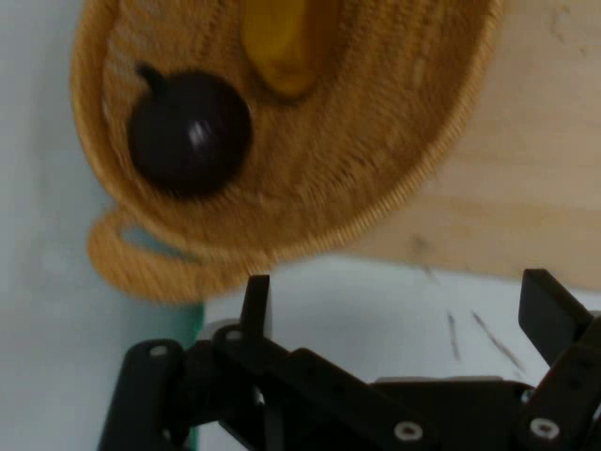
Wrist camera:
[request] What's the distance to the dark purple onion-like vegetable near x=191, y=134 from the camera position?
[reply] 353 millimetres
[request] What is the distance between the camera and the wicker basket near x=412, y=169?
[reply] 315 millimetres
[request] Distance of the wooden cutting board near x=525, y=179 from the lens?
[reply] 341 millimetres
